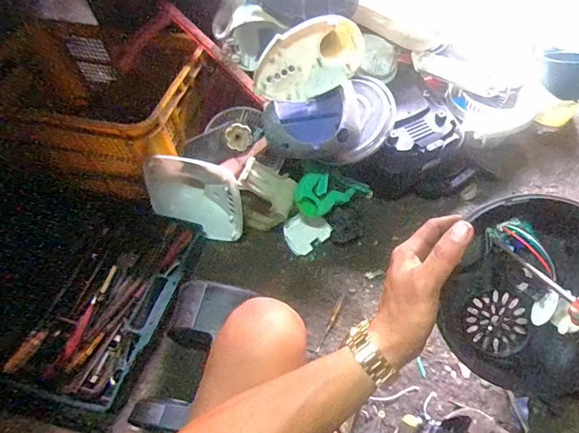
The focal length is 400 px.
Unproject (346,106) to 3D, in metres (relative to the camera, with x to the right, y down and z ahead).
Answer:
(0.127, -0.245, 0.861)

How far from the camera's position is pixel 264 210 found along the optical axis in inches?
38.86

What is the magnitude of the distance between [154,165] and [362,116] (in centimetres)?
46.9

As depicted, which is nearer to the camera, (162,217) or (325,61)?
(325,61)

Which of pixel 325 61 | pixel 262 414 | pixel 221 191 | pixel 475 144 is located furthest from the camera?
pixel 475 144

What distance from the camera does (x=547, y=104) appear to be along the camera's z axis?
103.3cm

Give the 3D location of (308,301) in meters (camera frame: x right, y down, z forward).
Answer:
(0.045, 0.188, 0.905)

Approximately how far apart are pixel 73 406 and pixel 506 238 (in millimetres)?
823

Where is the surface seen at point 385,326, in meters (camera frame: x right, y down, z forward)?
(0.085, 0.095, 0.348)

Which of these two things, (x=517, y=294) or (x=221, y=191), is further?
(x=221, y=191)

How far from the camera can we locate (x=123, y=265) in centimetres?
91.8

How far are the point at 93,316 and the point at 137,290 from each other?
0.091 metres

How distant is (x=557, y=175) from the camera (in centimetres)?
102.7

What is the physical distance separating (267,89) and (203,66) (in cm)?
19.7

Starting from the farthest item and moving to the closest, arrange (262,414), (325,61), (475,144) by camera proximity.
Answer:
(475,144) > (325,61) > (262,414)

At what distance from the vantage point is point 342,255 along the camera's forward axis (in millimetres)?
1015

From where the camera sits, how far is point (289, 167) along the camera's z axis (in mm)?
932

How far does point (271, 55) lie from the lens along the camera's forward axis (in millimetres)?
790

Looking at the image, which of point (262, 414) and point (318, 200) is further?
point (318, 200)

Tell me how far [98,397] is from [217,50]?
0.745 m

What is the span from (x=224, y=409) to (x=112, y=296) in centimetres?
60.5

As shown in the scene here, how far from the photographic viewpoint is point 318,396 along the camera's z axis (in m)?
0.347

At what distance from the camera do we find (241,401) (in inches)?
14.30
